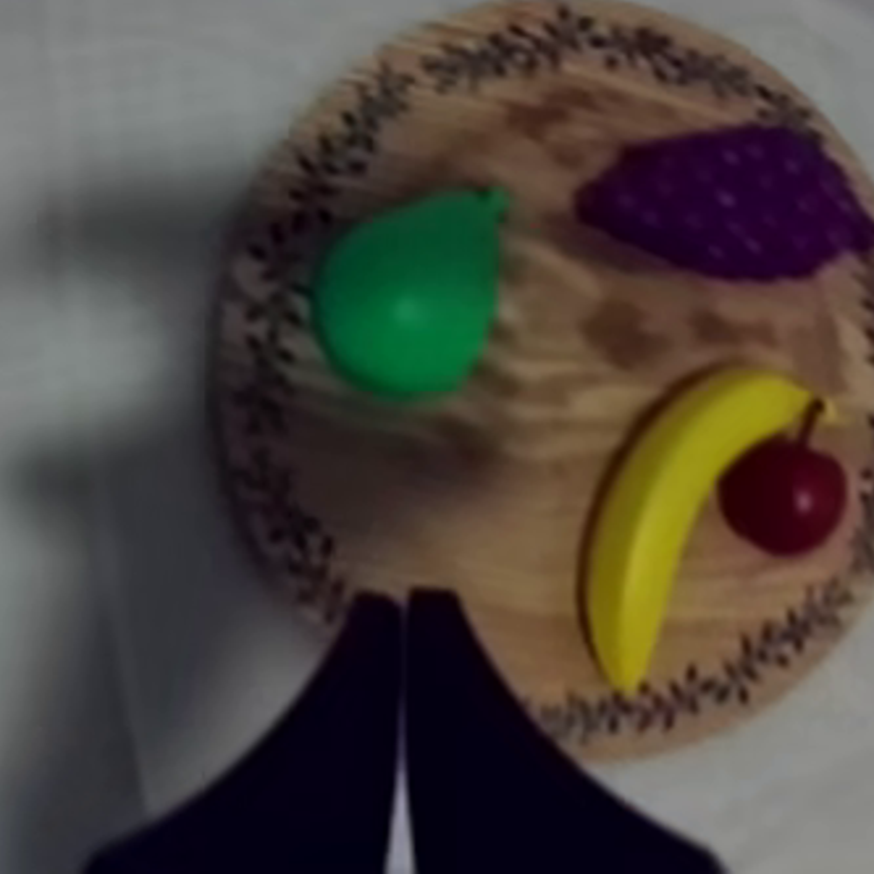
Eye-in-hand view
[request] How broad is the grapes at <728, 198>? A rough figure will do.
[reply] Roughly 6 centimetres.
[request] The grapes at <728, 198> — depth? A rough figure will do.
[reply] Roughly 37 centimetres.
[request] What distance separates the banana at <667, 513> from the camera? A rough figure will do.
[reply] Roughly 36 centimetres.
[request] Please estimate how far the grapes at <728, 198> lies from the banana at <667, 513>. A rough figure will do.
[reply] Roughly 12 centimetres.
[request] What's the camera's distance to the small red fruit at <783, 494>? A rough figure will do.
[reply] Roughly 37 centimetres.
